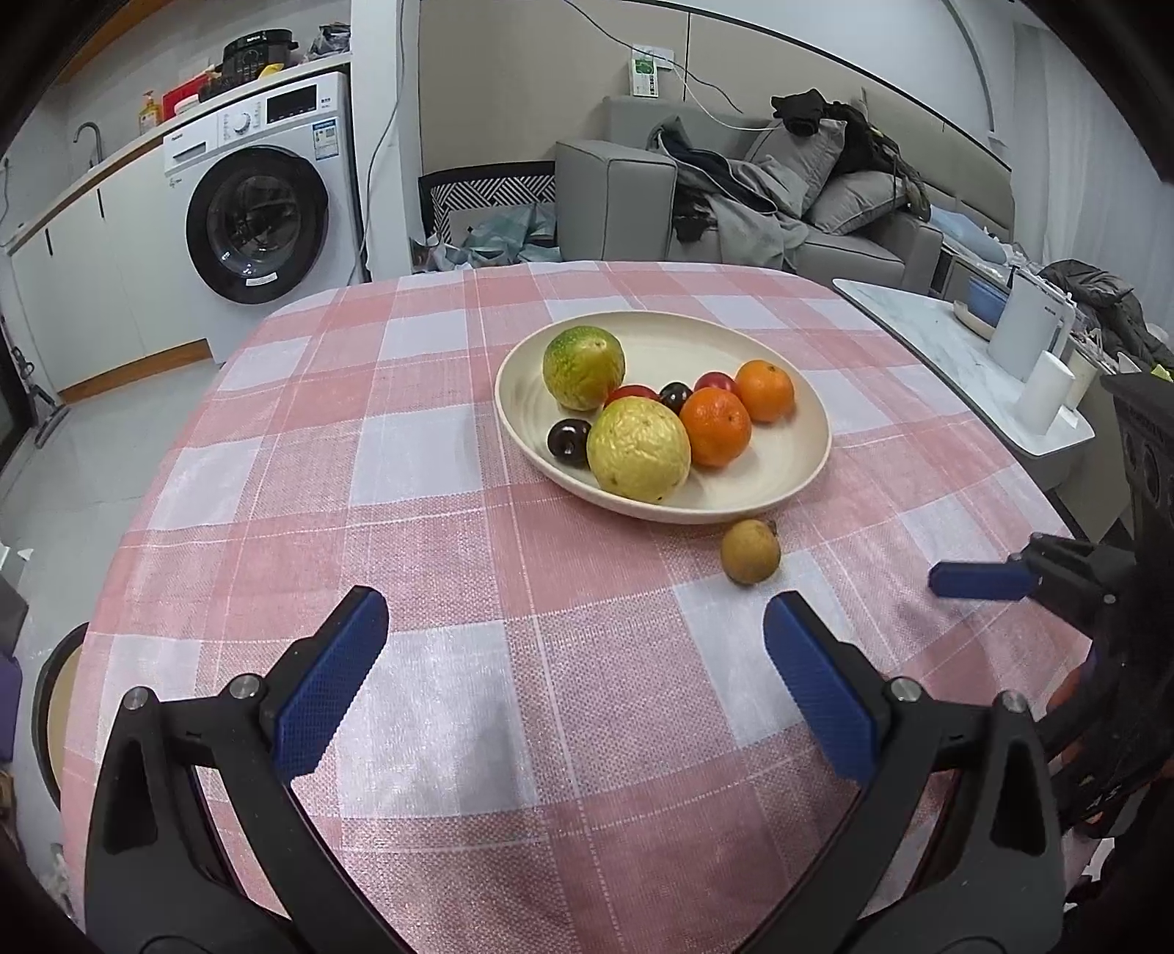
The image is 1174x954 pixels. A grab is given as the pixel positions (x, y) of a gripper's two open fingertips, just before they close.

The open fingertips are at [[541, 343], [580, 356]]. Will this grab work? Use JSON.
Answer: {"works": true}

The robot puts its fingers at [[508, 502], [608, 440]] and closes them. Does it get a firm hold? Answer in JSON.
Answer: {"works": true}

